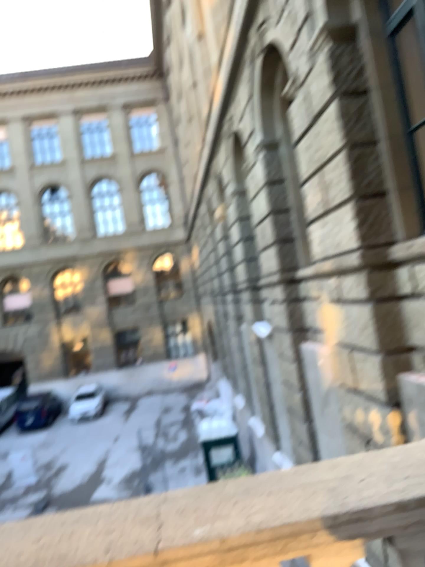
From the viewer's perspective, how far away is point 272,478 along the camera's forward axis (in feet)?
4.30

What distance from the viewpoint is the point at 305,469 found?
1.37 m

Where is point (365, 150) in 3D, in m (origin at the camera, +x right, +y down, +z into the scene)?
(1.53, -1.26, 4.75)

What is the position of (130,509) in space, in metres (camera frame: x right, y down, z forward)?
(-0.22, 0.64, 1.33)

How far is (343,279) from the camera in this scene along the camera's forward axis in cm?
489

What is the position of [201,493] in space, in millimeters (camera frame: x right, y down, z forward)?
(-28, 608, 1342)

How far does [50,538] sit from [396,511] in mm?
865

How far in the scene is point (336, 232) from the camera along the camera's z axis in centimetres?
496

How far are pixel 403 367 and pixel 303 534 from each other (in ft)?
12.4

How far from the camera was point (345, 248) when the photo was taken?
4812 mm

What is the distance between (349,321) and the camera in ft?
16.1

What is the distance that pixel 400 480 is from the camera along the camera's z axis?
3.93 ft

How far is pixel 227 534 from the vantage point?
1.08 m

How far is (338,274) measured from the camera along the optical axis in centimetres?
496
